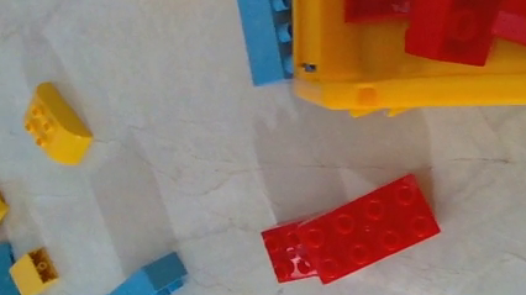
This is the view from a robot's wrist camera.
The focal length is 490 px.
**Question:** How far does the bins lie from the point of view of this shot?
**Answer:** 16.0 centimeters

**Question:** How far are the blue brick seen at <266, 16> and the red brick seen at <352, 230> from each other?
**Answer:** 11.4 centimeters

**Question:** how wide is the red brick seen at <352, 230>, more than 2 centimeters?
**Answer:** Yes

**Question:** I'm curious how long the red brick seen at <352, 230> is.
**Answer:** 6.3 centimeters

